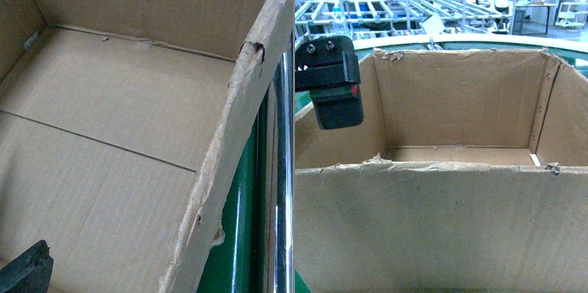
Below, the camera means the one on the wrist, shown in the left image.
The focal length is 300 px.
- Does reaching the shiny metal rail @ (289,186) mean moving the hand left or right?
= right
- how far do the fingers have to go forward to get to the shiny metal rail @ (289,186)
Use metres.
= 0.183
